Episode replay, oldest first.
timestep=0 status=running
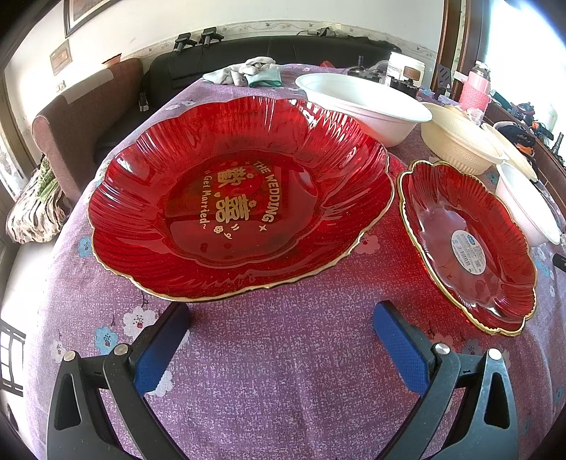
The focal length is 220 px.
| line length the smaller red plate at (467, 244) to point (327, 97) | 16.9cm |
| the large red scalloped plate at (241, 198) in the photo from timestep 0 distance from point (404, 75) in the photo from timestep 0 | 39.4cm |
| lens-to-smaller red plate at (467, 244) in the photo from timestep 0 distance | 13.2cm |
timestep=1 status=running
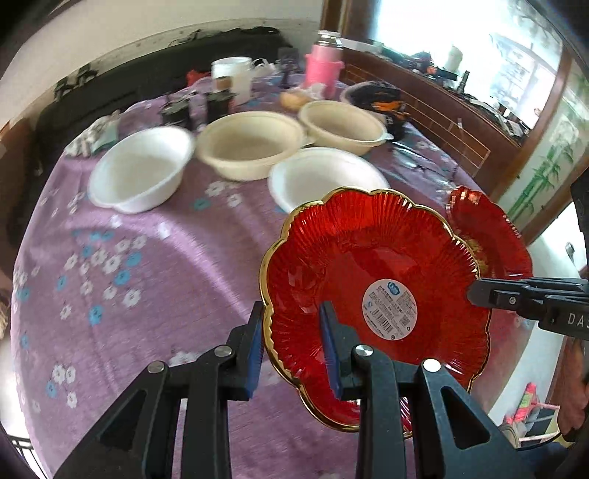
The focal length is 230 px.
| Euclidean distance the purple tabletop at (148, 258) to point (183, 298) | 6.8cm |
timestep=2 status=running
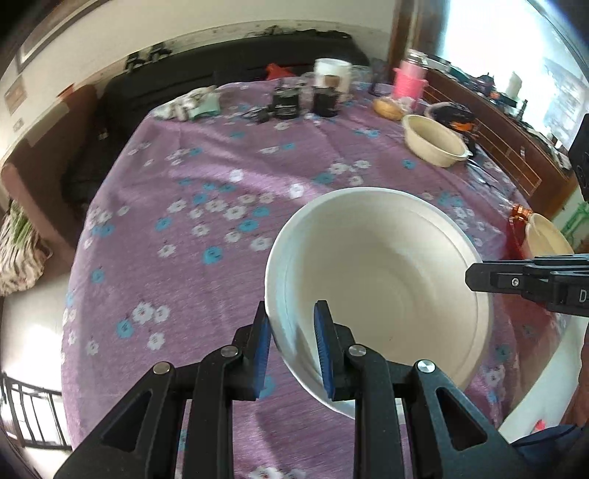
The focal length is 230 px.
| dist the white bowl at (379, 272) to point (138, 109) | 160.7cm |
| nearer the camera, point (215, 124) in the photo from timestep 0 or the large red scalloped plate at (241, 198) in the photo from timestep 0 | the large red scalloped plate at (241, 198) in the photo from timestep 0 |
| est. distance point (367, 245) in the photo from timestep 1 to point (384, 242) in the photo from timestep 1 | 1.5cm |
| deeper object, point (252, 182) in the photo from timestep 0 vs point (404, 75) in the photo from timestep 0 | point (404, 75) in the photo from timestep 0 |
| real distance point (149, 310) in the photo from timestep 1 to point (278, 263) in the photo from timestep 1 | 15.6cm |
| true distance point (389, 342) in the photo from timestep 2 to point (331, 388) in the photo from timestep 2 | 9.9cm |
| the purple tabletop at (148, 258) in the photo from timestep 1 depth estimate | 21.3cm |
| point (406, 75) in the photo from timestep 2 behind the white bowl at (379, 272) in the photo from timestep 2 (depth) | 23.5cm |
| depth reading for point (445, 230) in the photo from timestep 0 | 14.2cm |
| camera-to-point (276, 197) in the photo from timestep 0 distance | 15.9cm |
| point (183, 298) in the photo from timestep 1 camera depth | 19.5cm |
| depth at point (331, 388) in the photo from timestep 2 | 6.8cm |
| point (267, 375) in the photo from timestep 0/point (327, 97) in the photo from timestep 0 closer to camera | point (267, 375) in the photo from timestep 0 |
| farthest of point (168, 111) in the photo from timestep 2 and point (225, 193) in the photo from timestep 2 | point (168, 111) in the photo from timestep 2 |
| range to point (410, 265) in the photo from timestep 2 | 16.0cm |
